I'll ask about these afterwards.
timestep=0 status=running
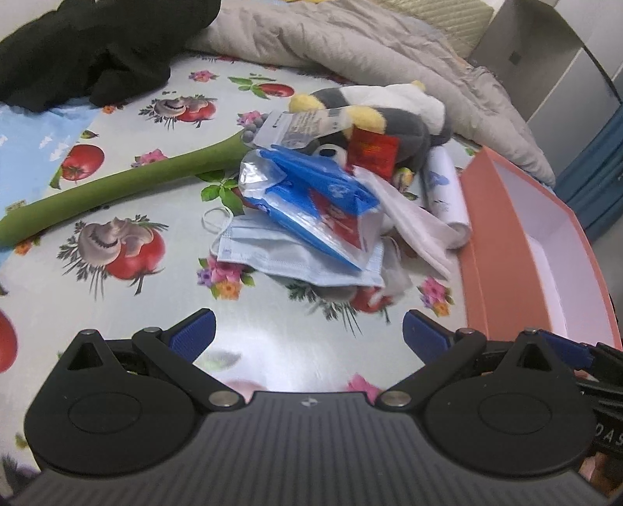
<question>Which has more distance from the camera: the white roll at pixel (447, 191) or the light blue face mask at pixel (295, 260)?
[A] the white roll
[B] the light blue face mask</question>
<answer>A</answer>
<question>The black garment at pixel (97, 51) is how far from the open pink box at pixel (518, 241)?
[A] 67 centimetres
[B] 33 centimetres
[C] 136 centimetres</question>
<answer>A</answer>
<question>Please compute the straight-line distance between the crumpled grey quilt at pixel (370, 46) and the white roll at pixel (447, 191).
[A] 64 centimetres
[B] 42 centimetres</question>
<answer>B</answer>
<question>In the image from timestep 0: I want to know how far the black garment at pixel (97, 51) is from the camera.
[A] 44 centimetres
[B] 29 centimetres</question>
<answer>B</answer>
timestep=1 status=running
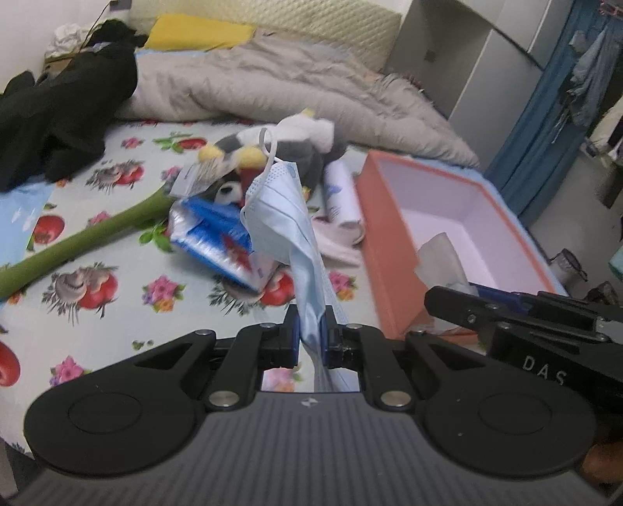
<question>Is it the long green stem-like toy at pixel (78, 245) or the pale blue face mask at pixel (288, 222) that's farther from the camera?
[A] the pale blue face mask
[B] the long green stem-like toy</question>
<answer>B</answer>
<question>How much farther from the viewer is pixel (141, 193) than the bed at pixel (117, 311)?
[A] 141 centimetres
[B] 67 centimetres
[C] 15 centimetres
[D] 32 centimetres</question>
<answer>C</answer>
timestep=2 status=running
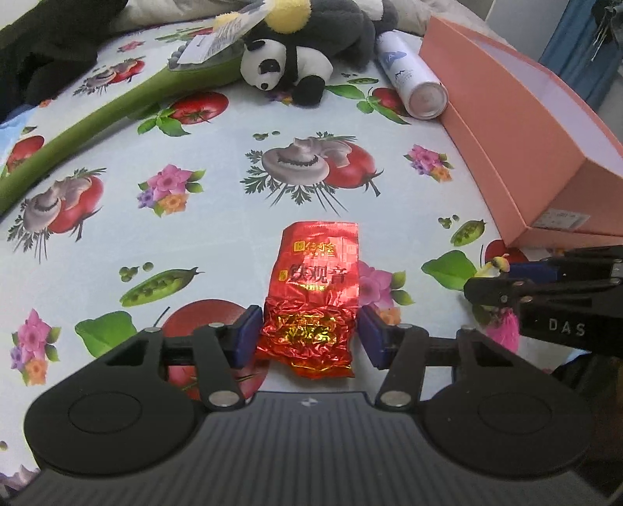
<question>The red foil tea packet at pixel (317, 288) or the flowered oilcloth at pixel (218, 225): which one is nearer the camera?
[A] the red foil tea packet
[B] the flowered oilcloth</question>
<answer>A</answer>
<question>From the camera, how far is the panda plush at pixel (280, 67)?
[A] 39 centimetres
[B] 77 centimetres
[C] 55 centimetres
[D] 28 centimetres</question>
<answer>D</answer>
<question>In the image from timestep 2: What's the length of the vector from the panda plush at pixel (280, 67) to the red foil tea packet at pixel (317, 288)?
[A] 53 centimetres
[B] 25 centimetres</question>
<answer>B</answer>
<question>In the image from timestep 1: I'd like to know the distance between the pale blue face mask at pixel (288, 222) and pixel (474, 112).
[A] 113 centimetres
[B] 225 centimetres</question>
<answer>B</answer>
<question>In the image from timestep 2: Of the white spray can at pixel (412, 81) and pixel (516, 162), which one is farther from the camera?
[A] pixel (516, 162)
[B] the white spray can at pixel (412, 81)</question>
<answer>B</answer>
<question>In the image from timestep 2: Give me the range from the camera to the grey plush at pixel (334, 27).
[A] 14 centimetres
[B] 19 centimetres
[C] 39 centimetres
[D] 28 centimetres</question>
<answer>D</answer>
